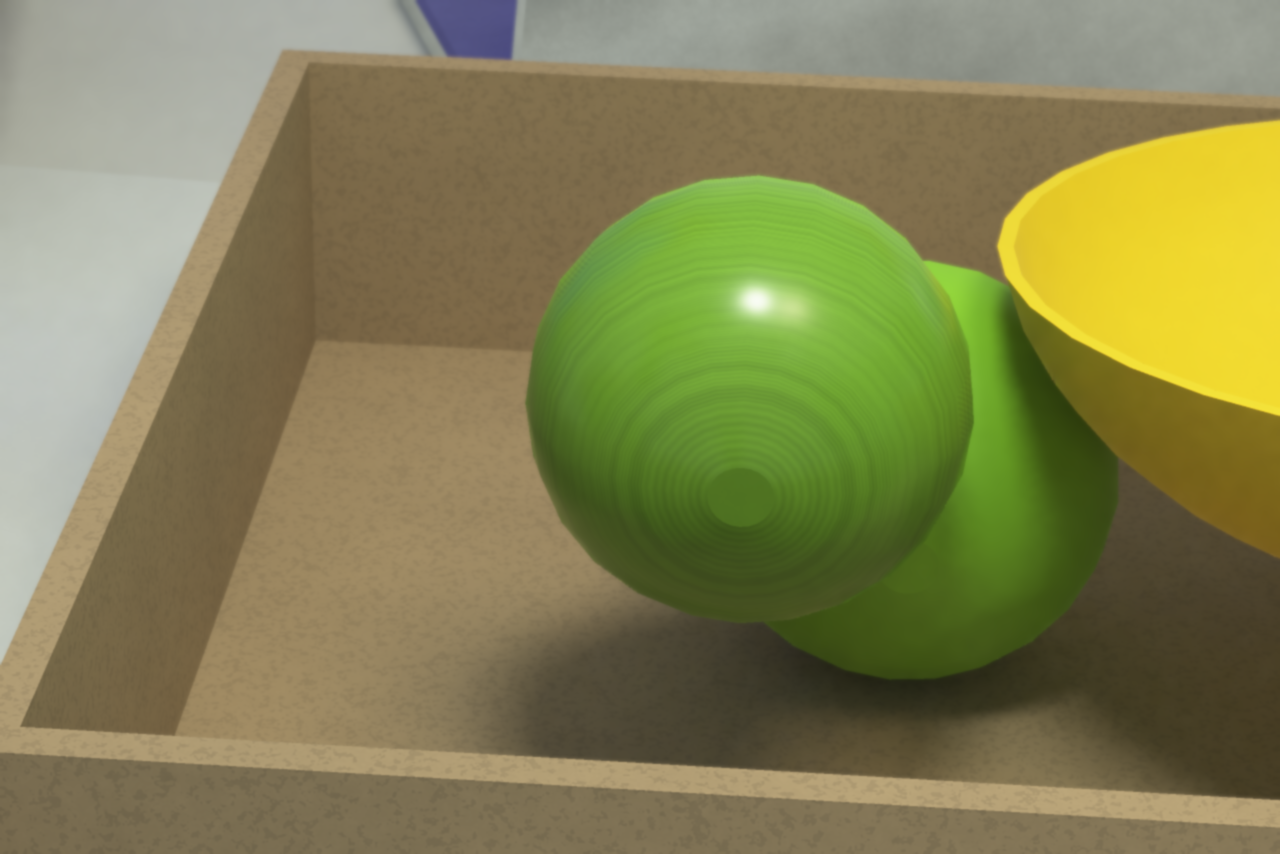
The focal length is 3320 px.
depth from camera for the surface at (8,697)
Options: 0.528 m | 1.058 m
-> 0.528 m
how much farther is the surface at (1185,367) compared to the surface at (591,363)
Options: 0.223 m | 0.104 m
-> 0.104 m
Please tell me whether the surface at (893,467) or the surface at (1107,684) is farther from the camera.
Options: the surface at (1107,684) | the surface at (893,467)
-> the surface at (1107,684)
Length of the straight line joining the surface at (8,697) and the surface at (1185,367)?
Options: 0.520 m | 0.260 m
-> 0.260 m
